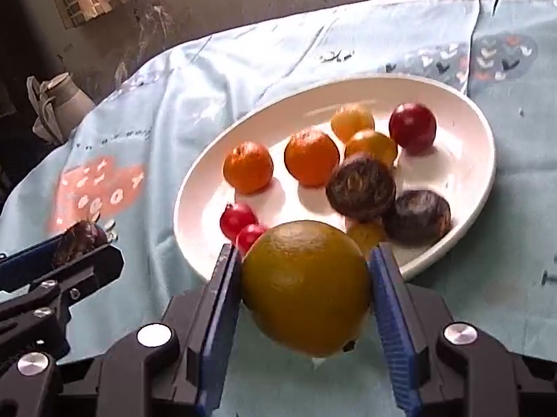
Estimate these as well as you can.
Carrying the plate at (457, 167) to the yellow fruit at (305, 275) means a horizontal move to the left in the frame.
The yellow fruit at (305, 275), when compared with the dark fruit at (419, 217) in the photo, sits on the left.
Horizontally in the image, the yellow fruit at (305, 275) is, relative to the red tomato at (411, 124), to the left.
the plate at (457, 167) is the destination; in depth from the camera, the yellow fruit at (305, 275) goes farther
Toward the red tomato at (411, 124), the yellow fruit at (305, 275) must move in the image in this vertical direction: up.
The way the red tomato at (411, 124) must go, vertically in the frame, to land at the dark fruit at (419, 217) is down.
the on-screen vertical direction for getting the yellow fruit at (305, 275) to the plate at (457, 167) is up
Distance to the camera of the yellow fruit at (305, 275), compared with the dark fruit at (419, 217): closer.
